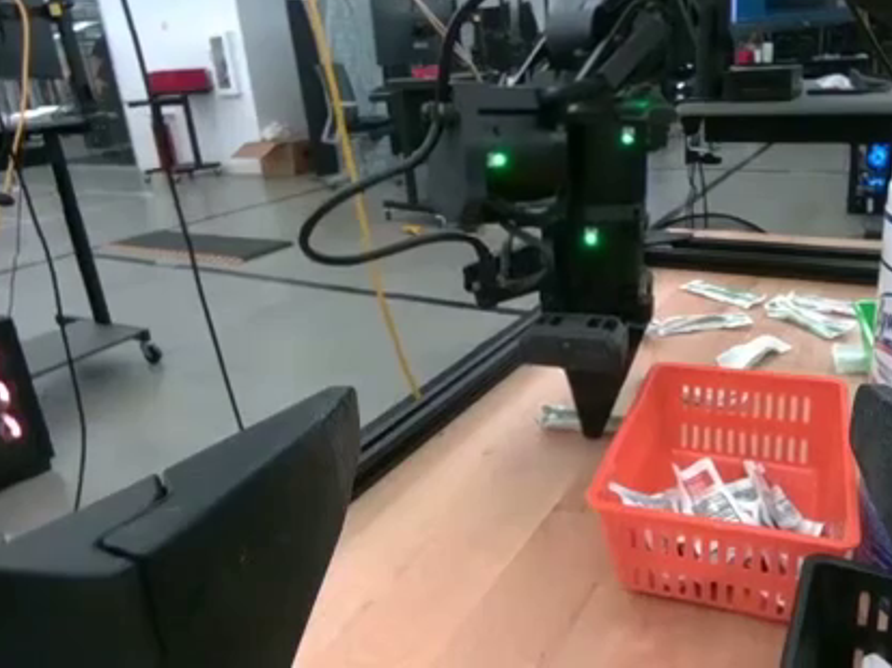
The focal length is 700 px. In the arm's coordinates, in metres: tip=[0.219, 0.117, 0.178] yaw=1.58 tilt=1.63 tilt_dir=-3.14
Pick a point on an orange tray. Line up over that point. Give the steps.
Orange tray: pixel (720, 485)
Where the gripper would land: below the picture
Gap right in the picture ≈ 0.071 m
Gap up in the picture ≈ 0.221 m
Picture right, in the arm's axes = (cos(yaw), sin(yaw)) = (cos(1.58), sin(1.58)) = (-0.009, 1.000)
Picture up, in the arm's axes = (-sin(yaw), cos(yaw)) = (-1.000, -0.009)
Move = gap right × picture right + gap up × picture up = 0.071 × (-0.009, 1.000) + 0.221 × (-1.000, -0.009) = (-0.222, 0.069) m
Goal = tip + move = (0.219, 0.117) + (-0.222, 0.069) = (-0.003, 0.186) m
Distance to move = √((-0.222)² + 0.069²) = 0.232 m
Lined up before the move (within 0.02 m)? 0.232 ≥ 0.02, so no
